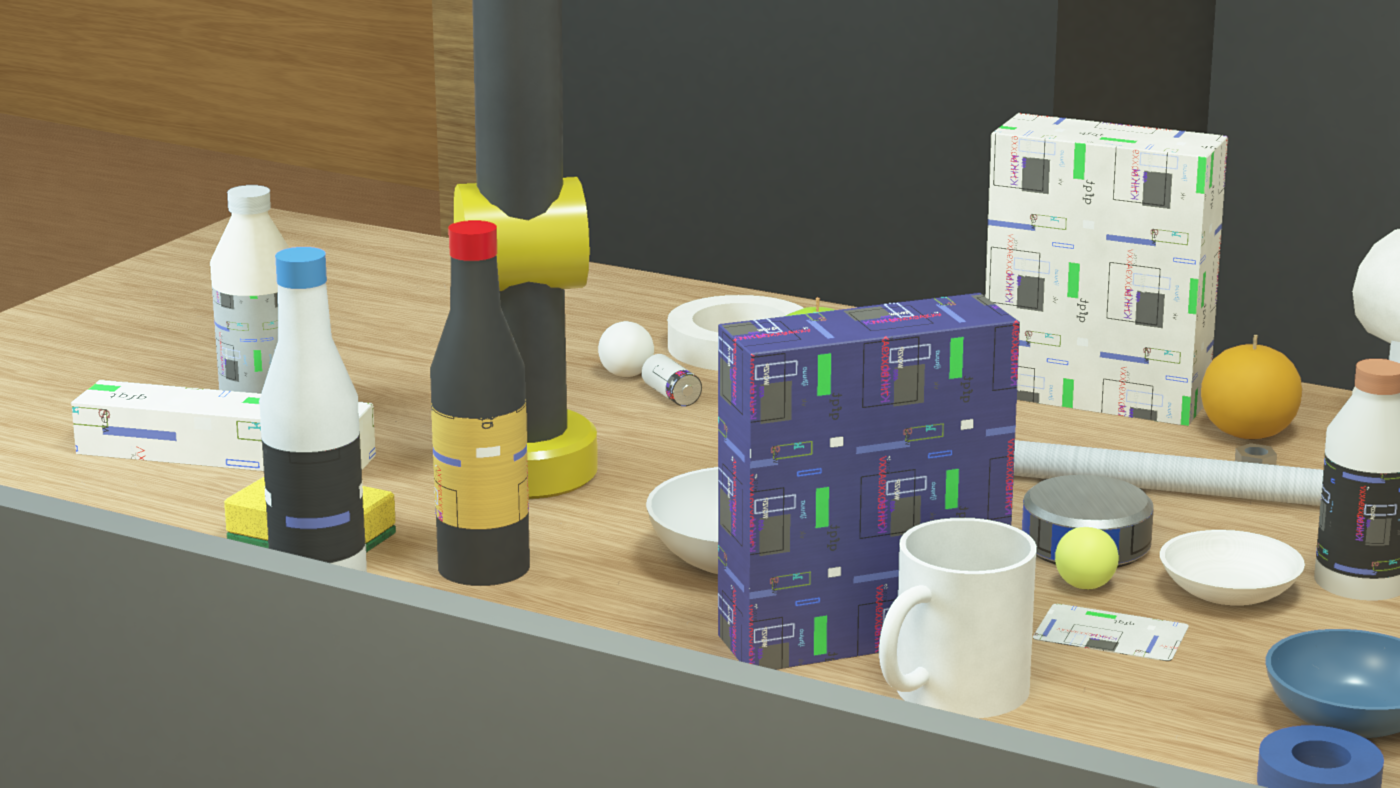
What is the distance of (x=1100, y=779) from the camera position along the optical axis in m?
1.065

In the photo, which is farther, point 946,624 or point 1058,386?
point 1058,386

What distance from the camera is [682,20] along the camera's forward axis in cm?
275.1

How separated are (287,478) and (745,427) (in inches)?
11.47

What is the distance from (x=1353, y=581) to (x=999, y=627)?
29.2 centimetres

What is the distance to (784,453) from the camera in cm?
156.0

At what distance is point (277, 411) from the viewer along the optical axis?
1624mm

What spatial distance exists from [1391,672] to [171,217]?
4.232m

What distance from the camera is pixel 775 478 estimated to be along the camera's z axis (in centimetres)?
156.3

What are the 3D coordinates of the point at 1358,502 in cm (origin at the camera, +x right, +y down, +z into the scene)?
(41.1, 6.8, 167.7)

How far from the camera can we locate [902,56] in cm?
264.4

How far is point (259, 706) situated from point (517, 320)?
0.589 meters

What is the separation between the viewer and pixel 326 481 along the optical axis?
1.638 meters

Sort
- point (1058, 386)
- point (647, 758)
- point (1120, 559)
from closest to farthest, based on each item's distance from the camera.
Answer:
point (647, 758), point (1120, 559), point (1058, 386)

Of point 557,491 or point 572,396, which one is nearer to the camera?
point 557,491

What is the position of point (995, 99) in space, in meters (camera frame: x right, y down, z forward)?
(0.287, -0.286, 2.611)

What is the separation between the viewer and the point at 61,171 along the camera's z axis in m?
5.817
